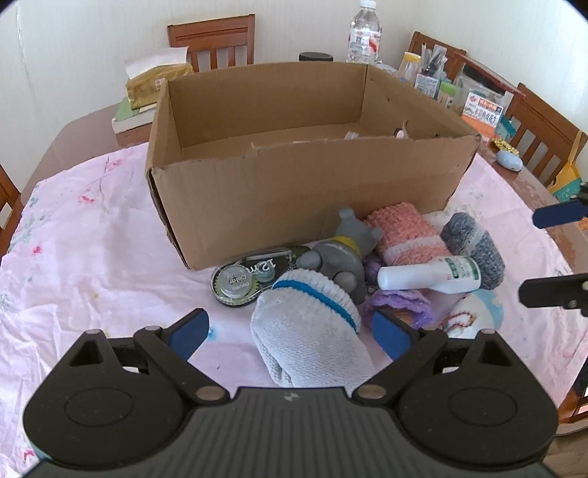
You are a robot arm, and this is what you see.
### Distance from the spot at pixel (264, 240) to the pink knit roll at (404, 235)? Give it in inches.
roughly 4.5 in

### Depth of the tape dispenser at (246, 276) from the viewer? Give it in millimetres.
That's 211 mm.

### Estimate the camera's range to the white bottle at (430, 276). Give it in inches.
Roughly 6.9 in.

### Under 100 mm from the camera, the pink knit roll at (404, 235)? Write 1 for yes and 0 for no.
0

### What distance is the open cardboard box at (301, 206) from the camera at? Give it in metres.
Looks like 0.199 m.

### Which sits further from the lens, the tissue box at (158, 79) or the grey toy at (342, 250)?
I think the tissue box.

